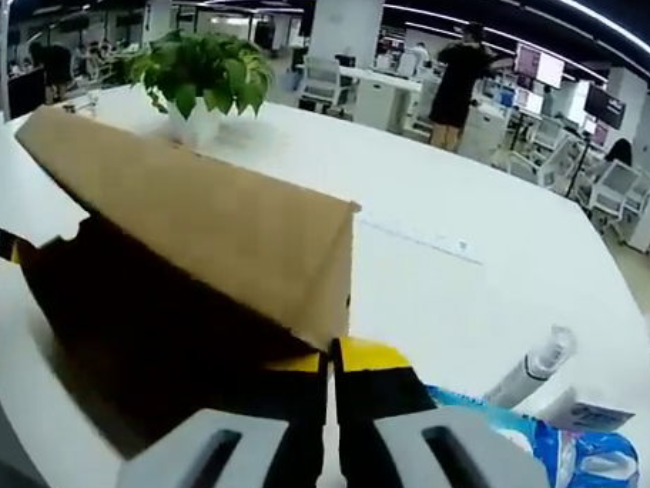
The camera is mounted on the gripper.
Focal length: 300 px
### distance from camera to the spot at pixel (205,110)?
63.3 cm

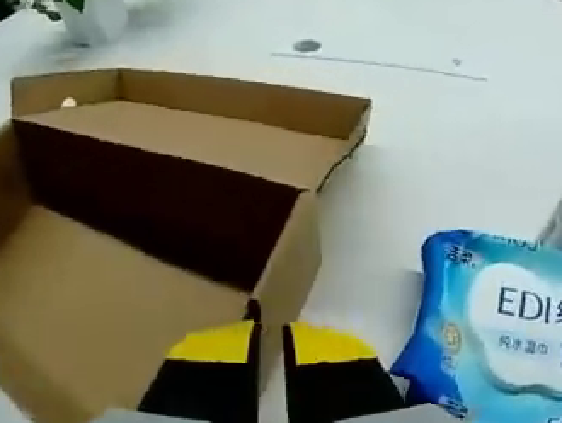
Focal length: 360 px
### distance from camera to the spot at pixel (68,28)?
58.6 cm

